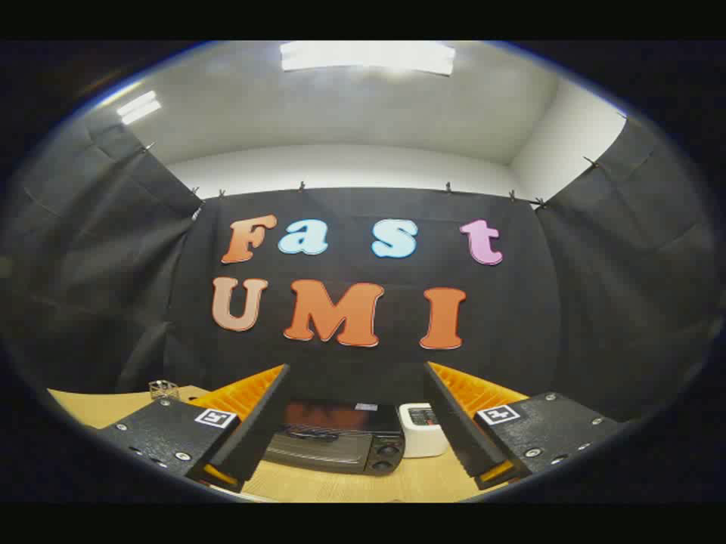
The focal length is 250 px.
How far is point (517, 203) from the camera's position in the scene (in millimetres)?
1002

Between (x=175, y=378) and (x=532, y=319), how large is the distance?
168.6 cm

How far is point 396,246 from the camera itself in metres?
1.013

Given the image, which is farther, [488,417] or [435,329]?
[435,329]

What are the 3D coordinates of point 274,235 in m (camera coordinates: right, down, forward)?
(-0.412, -0.199, 1.091)

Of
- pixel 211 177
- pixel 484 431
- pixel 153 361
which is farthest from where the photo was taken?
pixel 211 177

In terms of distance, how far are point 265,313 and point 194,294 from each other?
41.5 cm

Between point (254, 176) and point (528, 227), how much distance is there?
1.792 meters

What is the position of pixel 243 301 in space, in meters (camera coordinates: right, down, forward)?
(-0.526, 0.144, 0.999)

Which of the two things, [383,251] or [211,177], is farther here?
[211,177]

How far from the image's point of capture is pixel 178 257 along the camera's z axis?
1031 millimetres

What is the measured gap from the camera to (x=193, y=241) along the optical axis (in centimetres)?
108.0

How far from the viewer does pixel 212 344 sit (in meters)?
0.951

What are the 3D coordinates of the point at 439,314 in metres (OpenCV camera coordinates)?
(0.294, 0.187, 0.911)

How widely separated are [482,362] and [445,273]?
440mm

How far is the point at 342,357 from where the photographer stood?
2.928 ft

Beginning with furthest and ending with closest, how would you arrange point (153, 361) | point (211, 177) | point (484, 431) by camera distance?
point (211, 177), point (153, 361), point (484, 431)

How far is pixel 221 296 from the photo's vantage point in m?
1.012

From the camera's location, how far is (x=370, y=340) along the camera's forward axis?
0.903 meters

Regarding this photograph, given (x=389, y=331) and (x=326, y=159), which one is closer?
(x=389, y=331)

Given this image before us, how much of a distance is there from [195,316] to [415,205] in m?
1.205

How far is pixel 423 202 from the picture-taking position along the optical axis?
42.57 inches

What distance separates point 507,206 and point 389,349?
94.1 centimetres
